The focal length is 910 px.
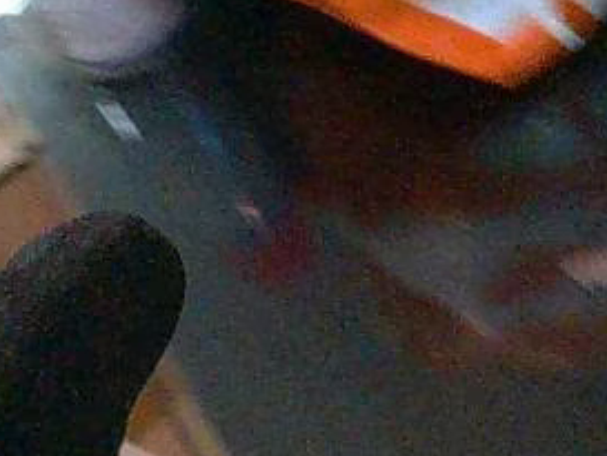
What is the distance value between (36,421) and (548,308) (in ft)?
0.80

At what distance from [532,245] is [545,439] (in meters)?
0.07

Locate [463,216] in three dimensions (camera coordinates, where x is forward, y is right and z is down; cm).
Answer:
(32.8, 5.9, -0.4)

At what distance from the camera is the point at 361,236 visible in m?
0.34

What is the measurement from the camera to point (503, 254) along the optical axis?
0.31 m

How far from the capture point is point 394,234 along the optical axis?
33.4 cm

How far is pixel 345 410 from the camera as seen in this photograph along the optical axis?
0.30 meters

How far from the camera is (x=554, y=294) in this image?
29.6cm

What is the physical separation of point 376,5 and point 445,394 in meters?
0.14

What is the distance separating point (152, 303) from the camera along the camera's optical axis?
96 millimetres

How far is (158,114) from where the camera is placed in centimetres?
41.1

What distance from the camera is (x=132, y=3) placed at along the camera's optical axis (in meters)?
0.40

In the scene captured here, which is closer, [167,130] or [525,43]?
[525,43]

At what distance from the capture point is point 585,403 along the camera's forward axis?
274 millimetres

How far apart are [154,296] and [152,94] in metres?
0.33

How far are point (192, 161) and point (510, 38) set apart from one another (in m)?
0.15

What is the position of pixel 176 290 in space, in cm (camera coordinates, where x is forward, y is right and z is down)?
(10.3, -1.4, 0.7)

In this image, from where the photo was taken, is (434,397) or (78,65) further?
(78,65)

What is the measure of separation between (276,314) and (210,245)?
0.05 meters

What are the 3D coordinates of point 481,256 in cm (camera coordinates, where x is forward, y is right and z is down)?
(31.5, 6.2, 1.0)
